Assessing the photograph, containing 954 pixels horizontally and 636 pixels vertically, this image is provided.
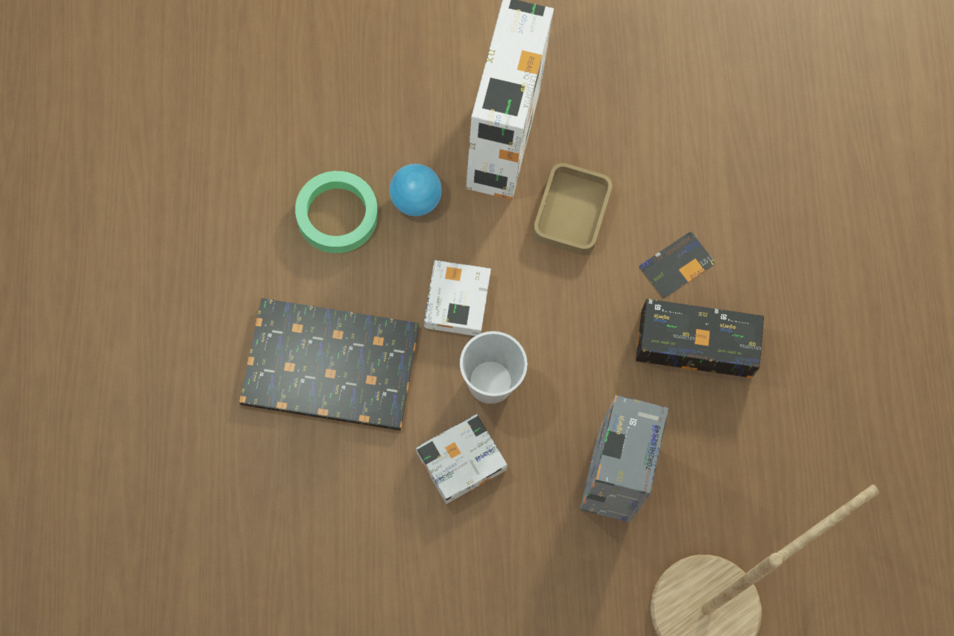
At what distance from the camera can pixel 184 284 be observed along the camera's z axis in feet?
6.343

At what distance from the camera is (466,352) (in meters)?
1.840

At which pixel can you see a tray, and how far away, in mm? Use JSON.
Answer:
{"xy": [572, 208], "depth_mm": 1982}

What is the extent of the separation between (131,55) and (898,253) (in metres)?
1.046

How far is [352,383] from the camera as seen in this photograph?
1.887m

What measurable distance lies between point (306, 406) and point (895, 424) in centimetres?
73.6

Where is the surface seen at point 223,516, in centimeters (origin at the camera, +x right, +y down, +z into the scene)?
(-30.7, 24.1, 184.3)

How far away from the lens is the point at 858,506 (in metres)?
1.658

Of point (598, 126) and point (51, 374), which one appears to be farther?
point (598, 126)

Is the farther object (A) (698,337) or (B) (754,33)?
(B) (754,33)

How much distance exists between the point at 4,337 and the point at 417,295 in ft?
1.703

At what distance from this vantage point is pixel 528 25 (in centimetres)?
182.2

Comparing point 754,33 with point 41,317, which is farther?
point 754,33

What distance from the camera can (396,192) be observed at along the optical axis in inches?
75.79

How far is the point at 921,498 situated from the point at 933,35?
648 mm

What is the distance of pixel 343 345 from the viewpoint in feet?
6.240

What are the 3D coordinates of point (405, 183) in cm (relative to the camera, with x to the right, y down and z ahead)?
(-9.0, -17.0, 191.8)

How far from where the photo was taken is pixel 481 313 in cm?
190.7
